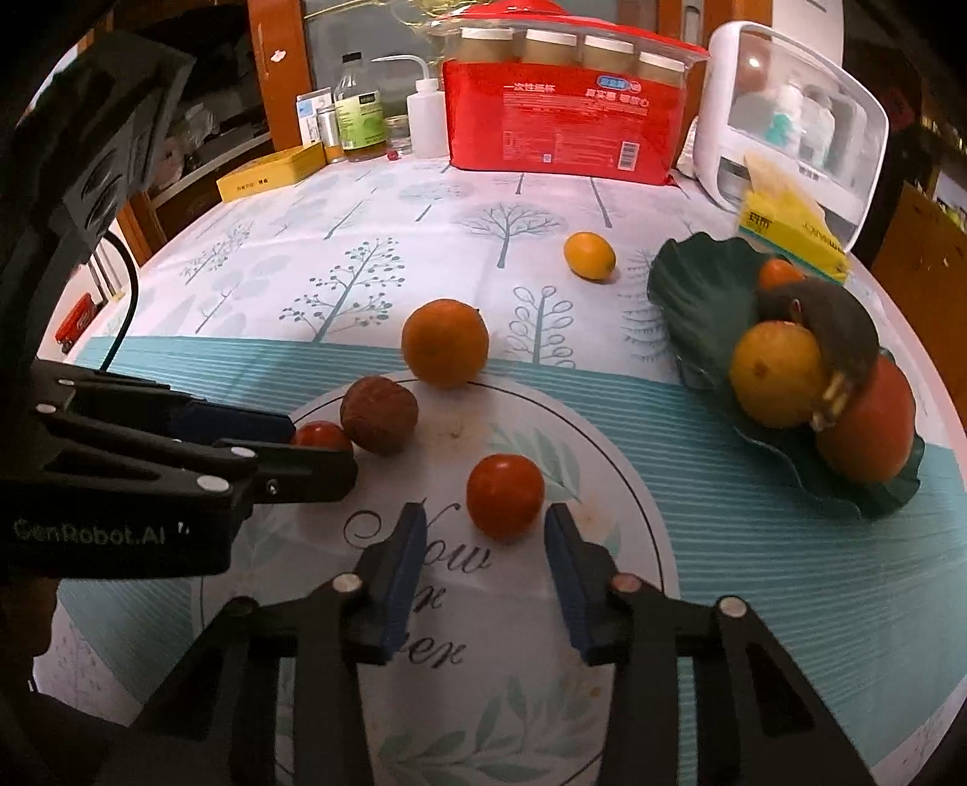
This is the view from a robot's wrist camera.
If a detector's box for the red fruit at <505, 487> landed squarely on the yellow round fruit at <777, 372>, is the box displaced to the right or left of where it belongs?
A) left
B) right
-> B
Suppose I flip the picture like a mirror. Where does the yellow round fruit at <777, 372> land relative to the red fruit at <505, 487>: right or left?
A) left
B) right
-> A
